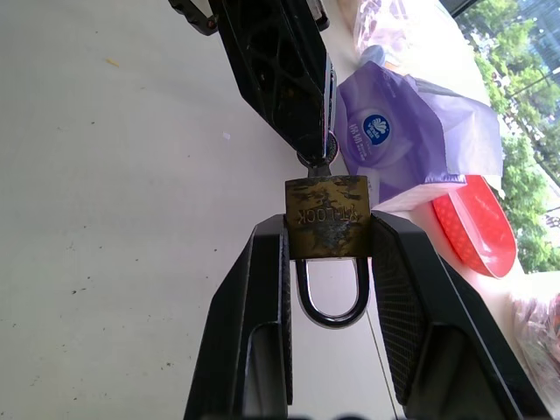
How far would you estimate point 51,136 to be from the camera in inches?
6.80

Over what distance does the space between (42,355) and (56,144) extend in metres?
0.100

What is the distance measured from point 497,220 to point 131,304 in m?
0.379

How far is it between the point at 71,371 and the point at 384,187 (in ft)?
0.790

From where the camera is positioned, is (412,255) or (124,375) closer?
(412,255)

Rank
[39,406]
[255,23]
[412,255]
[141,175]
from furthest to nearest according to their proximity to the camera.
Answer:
[141,175] → [39,406] → [255,23] → [412,255]

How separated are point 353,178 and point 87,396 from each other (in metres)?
0.140

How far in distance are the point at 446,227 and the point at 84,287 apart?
33.3cm

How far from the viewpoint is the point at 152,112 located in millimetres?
216

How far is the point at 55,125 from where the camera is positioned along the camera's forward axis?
6.93 inches

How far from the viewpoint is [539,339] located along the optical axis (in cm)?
32.1

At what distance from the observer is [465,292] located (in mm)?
63

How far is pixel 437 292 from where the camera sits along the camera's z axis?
0.062 metres

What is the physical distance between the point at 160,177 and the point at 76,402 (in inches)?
4.68

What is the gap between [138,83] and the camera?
21.6cm

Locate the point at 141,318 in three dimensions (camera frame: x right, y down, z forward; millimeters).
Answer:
(-66, 53, 168)

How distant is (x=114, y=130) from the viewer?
19.6 centimetres

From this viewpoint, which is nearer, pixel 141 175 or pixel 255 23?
pixel 255 23

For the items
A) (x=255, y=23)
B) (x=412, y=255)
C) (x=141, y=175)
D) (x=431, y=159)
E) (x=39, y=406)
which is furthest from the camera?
(x=431, y=159)

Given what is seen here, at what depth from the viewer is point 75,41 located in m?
0.198

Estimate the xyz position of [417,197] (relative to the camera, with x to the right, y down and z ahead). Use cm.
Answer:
(12.7, -1.1, 30.6)

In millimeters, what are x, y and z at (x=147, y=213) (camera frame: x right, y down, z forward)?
(-71, 2, 191)

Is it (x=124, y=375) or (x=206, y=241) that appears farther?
(x=206, y=241)
